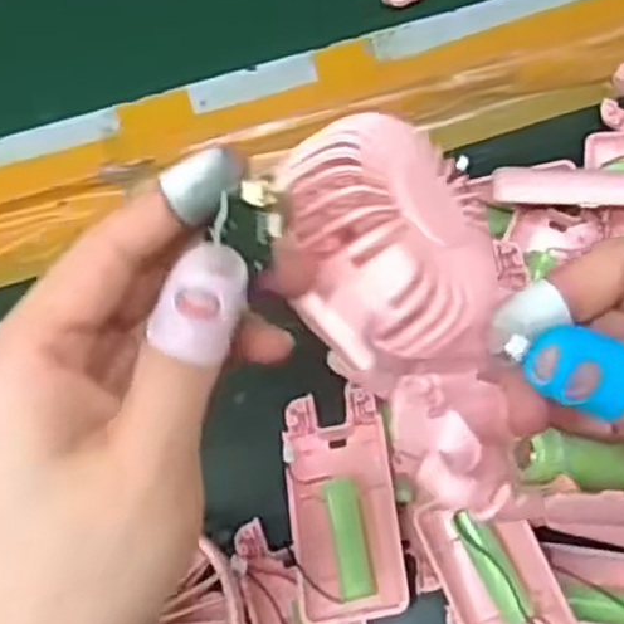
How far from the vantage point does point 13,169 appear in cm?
49.3

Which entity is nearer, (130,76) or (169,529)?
(169,529)

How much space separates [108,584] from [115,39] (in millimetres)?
490

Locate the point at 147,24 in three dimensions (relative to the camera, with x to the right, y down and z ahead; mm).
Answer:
(-117, -204, 639)

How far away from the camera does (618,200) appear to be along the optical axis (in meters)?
0.408

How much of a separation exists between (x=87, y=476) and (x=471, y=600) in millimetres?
226

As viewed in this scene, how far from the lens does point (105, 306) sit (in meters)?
0.241

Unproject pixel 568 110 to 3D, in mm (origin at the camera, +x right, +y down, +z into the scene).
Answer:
(139, -109, 475)

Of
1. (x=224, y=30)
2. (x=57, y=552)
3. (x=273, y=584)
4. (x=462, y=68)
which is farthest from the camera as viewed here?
(x=224, y=30)

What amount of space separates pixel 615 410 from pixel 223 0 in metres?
0.496

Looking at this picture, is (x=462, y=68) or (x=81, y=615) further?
(x=462, y=68)

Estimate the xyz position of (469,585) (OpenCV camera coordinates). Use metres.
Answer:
(0.067, 0.113, 0.398)

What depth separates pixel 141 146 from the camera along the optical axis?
48.5cm

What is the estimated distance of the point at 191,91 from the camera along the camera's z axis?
1.606ft

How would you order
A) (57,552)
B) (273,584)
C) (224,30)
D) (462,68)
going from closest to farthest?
(57,552) → (273,584) → (462,68) → (224,30)

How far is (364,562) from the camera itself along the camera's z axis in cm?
40.5

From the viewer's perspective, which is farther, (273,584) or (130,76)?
(130,76)

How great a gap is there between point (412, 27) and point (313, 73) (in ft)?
0.200

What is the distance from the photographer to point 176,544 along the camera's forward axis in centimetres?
24.6

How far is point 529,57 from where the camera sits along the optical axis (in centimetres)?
47.2

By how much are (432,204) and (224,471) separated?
20.4cm

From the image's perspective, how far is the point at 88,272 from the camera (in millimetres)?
238

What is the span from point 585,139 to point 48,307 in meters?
0.327
